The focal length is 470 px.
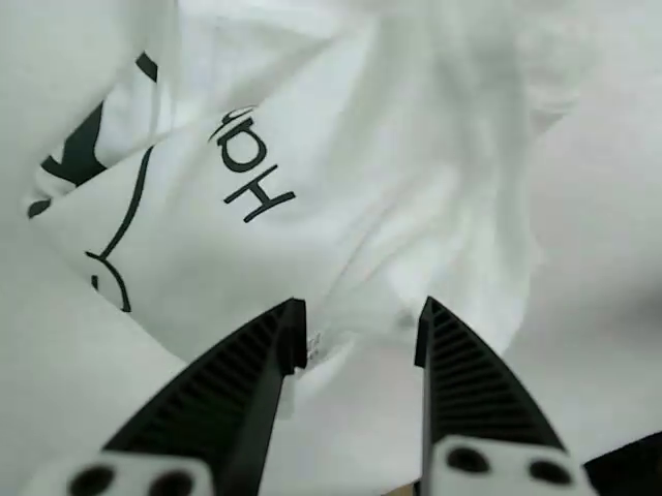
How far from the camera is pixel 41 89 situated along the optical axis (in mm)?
166

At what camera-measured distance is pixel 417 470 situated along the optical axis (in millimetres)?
261

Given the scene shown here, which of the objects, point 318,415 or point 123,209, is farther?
point 318,415

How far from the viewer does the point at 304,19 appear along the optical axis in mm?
154

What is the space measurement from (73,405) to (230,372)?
0.182m

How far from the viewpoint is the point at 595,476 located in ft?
0.860

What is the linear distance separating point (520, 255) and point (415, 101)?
0.076 metres

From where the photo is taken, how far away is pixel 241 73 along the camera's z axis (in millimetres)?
162

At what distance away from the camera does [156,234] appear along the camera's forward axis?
0.555 ft

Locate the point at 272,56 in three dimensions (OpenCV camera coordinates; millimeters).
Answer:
(-20, -65, 159)

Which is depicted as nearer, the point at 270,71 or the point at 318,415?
the point at 270,71

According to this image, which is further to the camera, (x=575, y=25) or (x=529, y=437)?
(x=575, y=25)

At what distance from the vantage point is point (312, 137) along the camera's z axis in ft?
0.528

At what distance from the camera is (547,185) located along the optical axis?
0.185 meters

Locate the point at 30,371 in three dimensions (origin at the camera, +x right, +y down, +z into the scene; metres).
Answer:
(-0.146, 0.060, 0.227)

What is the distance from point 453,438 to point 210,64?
0.460 ft

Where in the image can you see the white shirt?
(311, 155)

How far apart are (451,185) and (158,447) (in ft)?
0.445
